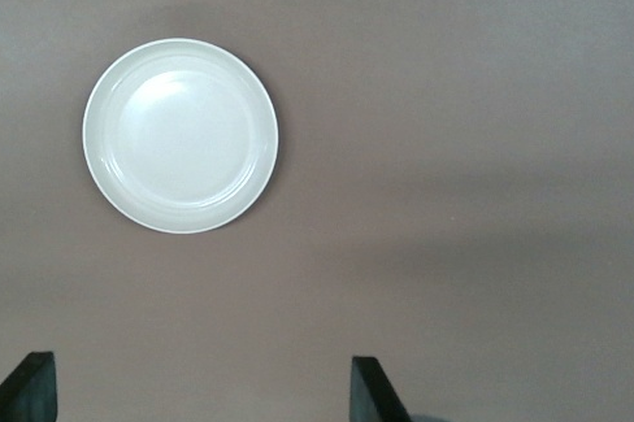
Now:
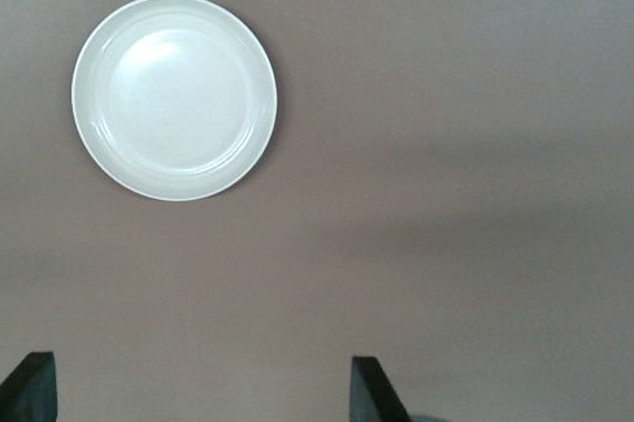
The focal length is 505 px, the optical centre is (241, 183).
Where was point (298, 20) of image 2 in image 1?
[297, 61]
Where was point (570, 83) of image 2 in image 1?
[558, 120]
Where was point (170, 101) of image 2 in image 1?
[177, 138]
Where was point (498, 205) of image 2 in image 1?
[492, 237]
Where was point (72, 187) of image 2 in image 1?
[81, 220]
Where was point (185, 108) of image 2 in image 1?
[190, 144]
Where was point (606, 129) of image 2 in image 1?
[593, 163]
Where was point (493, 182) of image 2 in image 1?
[487, 214]
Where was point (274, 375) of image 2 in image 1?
[277, 405]
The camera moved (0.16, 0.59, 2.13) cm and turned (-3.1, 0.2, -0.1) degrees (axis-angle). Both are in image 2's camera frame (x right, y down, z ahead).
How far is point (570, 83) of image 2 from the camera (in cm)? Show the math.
Same point in image 1: (558, 120)
Lens distortion: small
Corrected for the turn = (558, 120) rotated by (3.1, -0.2, 0.1) degrees = (558, 93)
Disparity in x = 558 - 570 = -12 px
Pixels from centre = 558 - 241 = 317 px
Depth = (focal length * move right - pixels from centre * move ahead) / disparity = (505 * 0.16 - 317 * 2.13) / (-12) = (80.8 - 675.21) / (-12) = -594.41 / (-12) = 49.5 cm
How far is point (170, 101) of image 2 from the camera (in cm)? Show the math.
Same point in image 1: (177, 138)
Lens distortion: small
Corrected for the turn = (177, 138) rotated by (3.1, -0.2, 0.1) degrees = (175, 110)
Disparity in y = 110 - 101 = 9 px, too small to triangulate
Depth ~ 50.3 cm
